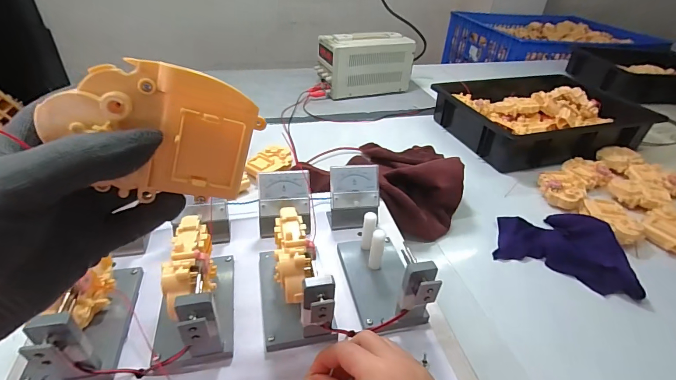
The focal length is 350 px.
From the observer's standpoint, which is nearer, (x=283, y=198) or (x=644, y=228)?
(x=283, y=198)

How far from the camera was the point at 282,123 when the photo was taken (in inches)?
33.29

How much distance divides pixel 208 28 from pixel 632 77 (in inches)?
82.23

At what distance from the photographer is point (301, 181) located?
1.465 ft

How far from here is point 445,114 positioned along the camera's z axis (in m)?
0.870

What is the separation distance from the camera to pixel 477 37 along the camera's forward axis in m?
1.687

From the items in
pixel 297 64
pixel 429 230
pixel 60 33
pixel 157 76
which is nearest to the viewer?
pixel 157 76

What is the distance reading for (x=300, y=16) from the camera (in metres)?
2.240

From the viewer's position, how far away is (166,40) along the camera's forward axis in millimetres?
2062

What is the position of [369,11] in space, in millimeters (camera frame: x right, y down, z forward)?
(197, -1127, 2215)

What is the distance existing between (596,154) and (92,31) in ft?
7.456

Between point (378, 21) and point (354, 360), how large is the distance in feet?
7.523

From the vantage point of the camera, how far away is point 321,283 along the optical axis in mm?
295

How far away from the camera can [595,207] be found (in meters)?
0.611

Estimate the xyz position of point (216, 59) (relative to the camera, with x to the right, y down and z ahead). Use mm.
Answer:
(-763, -824, 2216)

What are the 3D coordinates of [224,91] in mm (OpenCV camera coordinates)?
(-62, -54, 192)

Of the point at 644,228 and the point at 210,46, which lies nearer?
the point at 644,228

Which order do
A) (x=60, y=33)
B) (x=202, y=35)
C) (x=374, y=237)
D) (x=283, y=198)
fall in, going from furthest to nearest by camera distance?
1. (x=202, y=35)
2. (x=60, y=33)
3. (x=283, y=198)
4. (x=374, y=237)

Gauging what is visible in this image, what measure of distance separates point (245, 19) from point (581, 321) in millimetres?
2297

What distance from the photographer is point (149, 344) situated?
0.311 m

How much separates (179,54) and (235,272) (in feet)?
7.011

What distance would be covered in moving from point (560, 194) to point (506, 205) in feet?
0.316

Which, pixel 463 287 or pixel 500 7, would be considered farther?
pixel 500 7
